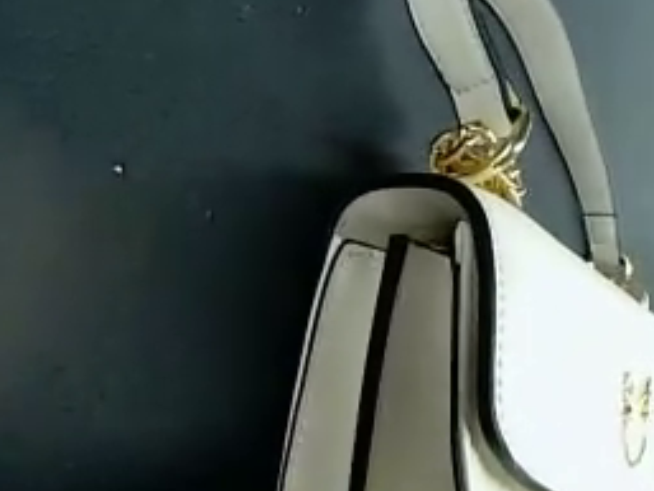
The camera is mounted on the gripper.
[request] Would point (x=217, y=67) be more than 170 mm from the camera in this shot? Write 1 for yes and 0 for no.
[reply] 0
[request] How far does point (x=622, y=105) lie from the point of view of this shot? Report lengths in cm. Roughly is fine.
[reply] Its depth is about 29 cm.
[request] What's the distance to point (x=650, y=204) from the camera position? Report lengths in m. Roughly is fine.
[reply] Around 0.34 m.
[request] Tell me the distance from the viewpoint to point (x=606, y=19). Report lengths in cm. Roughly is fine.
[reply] Roughly 27 cm.
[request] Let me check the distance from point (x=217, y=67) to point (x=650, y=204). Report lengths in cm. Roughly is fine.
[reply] It comes to 34 cm.
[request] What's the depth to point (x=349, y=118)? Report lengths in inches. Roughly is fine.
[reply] 6 in or so.
